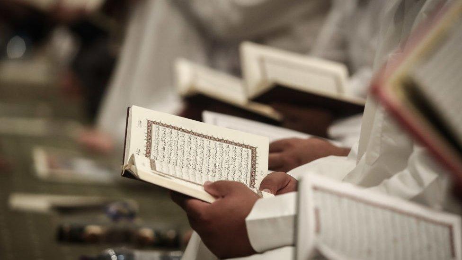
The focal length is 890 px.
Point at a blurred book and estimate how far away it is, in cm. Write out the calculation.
Pixel: (254, 127)
Edge pixels: (202, 116), (340, 145)
Size in pixels = √((340 - 202)² + (145 - 116)²) = 141 px
True size ≈ 22.6 cm
Depth = focal length × true size / size in pixels = 890 × 22.6 / 141 = 142.7 cm
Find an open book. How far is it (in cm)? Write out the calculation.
Pixel: (190, 154)
Edge pixels: (126, 142), (267, 166)
Size in pixels = √((267 - 126)² + (166 - 142)²) = 143 px
True size ≈ 17.2 cm
Depth = focal length × true size / size in pixels = 890 × 17.2 / 143 = 107.0 cm
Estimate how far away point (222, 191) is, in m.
1.025
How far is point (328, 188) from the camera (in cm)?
93.1
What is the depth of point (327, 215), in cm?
91.7
